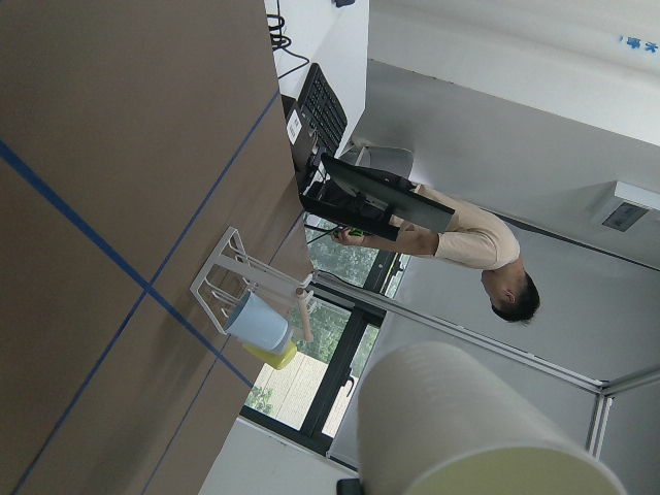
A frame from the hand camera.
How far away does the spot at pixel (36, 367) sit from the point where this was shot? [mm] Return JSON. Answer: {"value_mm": 507}
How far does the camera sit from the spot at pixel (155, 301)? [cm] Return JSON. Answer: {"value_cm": 68.7}
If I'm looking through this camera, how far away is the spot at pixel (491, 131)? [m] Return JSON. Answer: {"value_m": 2.432}
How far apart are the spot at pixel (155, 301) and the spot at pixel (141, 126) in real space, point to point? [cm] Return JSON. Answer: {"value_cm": 26.8}
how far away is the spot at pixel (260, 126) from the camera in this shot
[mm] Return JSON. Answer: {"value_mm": 799}
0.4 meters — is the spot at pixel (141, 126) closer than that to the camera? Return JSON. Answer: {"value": false}
